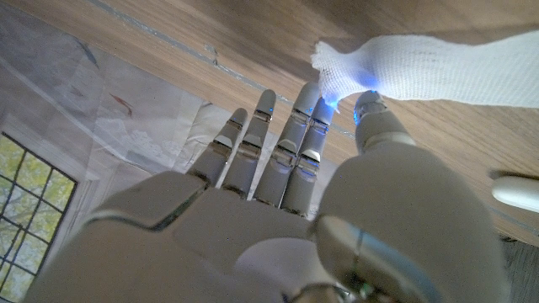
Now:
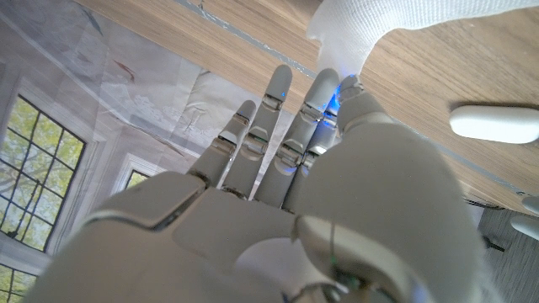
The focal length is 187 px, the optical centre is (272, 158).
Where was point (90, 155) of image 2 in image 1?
[81, 195]
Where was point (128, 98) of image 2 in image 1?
[125, 133]
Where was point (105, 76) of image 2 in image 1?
[100, 111]
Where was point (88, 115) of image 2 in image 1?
[81, 153]
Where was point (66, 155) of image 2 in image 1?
[55, 196]
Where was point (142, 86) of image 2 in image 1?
[140, 120]
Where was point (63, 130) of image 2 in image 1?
[52, 169]
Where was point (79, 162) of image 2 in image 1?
[69, 204]
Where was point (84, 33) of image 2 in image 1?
[79, 66]
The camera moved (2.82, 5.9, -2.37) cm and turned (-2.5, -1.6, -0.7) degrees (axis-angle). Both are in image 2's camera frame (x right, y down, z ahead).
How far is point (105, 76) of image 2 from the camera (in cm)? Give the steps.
Same point in image 1: (100, 111)
Lens distortion: small, but non-square pixels can throw off triangulation
Estimated depth: about 43.8 cm
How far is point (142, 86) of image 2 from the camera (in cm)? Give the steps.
Same point in image 1: (140, 120)
Lens distortion: small, but non-square pixels can throw off triangulation
Estimated depth: about 45.4 cm
